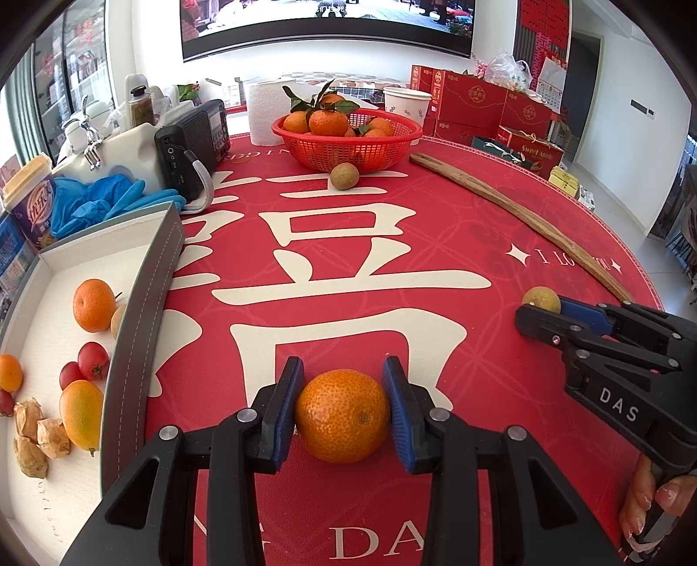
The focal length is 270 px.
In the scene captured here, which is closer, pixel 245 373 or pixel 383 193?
pixel 245 373

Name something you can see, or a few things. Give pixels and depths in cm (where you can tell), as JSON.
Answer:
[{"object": "paper roll", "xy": [270, 111], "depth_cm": 29.5}, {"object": "orange mandarin", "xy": [343, 415], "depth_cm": 8.5}, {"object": "black radio", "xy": [192, 144], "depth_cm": 20.5}, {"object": "mango", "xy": [82, 414]}, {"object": "grey-walled white box", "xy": [144, 279], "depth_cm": 12.4}, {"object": "cup", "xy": [31, 200]}]

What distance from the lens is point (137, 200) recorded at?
192 mm

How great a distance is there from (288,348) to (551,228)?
280 mm

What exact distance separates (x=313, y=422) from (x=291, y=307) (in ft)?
0.268

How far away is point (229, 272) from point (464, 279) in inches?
6.39

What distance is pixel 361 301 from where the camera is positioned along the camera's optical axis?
6.25 inches

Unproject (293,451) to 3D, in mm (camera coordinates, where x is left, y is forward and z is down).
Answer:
(21, 105, 69)

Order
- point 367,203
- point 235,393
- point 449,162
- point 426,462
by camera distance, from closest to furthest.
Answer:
point 426,462 → point 235,393 → point 367,203 → point 449,162

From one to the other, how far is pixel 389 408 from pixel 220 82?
1.866 meters

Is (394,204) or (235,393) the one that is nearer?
(235,393)

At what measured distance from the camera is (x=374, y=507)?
8.8cm

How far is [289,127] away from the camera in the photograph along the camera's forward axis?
25.6 cm

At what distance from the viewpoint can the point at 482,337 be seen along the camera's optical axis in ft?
0.470

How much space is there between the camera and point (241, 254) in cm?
18.4

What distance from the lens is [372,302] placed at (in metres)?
0.158

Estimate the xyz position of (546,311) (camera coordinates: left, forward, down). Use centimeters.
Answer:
(-11.9, 12.2, 0.8)

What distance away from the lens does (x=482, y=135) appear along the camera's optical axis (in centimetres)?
111.4
